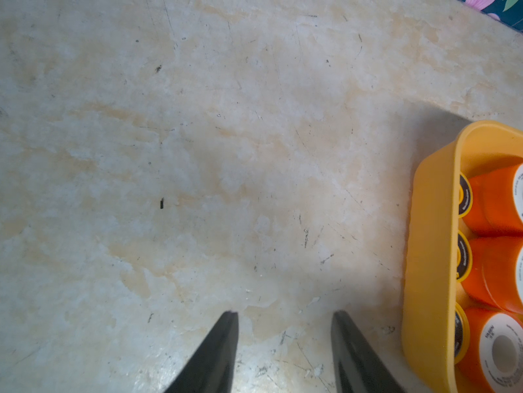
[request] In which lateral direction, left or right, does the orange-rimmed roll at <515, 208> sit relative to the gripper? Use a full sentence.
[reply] With the gripper as reference, the orange-rimmed roll at <515, 208> sits to the right.
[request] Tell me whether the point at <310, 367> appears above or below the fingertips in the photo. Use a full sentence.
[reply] The point at <310, 367> appears below the fingertips in the photo.
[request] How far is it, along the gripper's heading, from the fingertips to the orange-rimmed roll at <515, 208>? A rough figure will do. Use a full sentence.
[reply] The approach depth from the fingertips to the orange-rimmed roll at <515, 208> is about 0.12 m.
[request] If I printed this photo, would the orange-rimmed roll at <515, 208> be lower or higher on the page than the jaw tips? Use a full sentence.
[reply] In the photo, the orange-rimmed roll at <515, 208> appears higher than the jaw tips.
